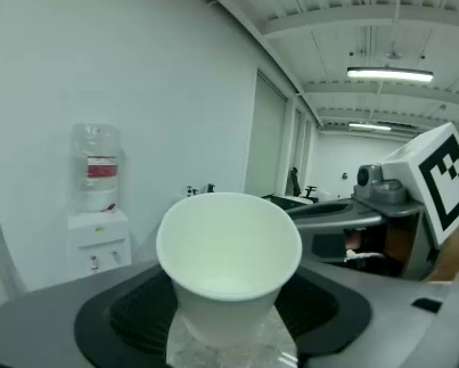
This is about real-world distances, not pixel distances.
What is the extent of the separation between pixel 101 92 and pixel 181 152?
721 millimetres

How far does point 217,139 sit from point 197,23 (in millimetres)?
1099

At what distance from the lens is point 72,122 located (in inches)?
27.99

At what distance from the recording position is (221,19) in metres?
1.324

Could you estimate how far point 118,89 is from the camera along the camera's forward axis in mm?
868

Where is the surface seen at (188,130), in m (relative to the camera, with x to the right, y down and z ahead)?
(-0.337, -0.443, 1.356)

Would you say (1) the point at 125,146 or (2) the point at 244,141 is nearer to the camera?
(1) the point at 125,146

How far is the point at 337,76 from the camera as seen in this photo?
2408mm

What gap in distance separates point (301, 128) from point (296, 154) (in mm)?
608

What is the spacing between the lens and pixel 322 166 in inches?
197.25

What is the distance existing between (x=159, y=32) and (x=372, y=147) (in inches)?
223.83

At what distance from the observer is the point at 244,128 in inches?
77.37

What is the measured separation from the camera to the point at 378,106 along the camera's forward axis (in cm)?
296.1

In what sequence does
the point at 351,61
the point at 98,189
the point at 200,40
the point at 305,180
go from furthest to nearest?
1. the point at 305,180
2. the point at 351,61
3. the point at 200,40
4. the point at 98,189

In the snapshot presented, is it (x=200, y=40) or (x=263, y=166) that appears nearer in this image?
(x=200, y=40)

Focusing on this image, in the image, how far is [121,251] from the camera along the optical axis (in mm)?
823

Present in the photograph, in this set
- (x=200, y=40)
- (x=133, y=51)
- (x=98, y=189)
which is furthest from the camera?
(x=200, y=40)

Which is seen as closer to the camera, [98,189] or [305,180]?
[98,189]

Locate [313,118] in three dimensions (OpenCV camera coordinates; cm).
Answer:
(238.3, -182.0, 440.8)

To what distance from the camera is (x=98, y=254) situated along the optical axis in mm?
723

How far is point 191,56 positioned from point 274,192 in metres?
2.874

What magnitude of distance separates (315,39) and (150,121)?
220.9cm

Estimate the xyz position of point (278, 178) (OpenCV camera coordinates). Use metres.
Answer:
(0.999, -0.114, 3.438)
